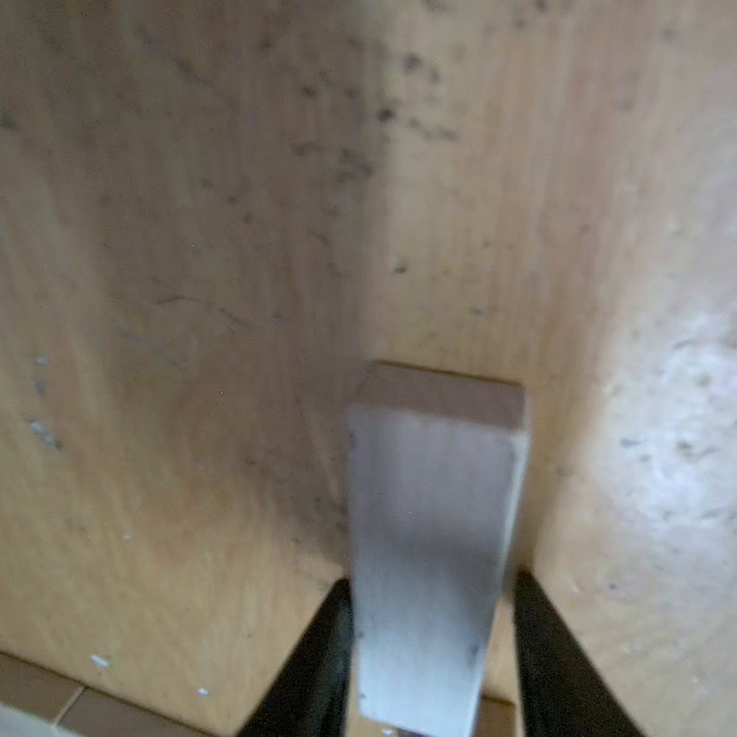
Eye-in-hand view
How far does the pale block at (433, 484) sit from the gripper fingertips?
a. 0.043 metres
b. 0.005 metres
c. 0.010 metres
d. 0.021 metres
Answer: a.
